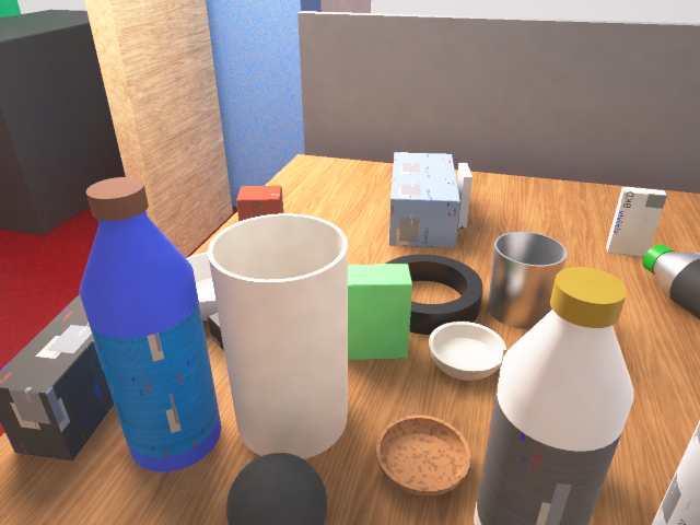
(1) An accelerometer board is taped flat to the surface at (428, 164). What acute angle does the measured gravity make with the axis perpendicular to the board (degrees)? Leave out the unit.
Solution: 0
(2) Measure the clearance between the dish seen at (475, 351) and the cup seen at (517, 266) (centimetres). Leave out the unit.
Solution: 3.4
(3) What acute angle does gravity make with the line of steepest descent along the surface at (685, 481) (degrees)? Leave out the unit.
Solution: 0
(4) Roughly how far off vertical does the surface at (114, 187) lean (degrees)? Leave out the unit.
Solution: 90
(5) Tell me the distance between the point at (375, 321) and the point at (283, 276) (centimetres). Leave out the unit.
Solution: 9.4
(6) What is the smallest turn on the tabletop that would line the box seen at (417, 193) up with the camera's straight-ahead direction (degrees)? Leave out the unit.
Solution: 6
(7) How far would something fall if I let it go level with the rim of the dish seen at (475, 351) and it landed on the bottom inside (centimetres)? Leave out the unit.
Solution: 1.2
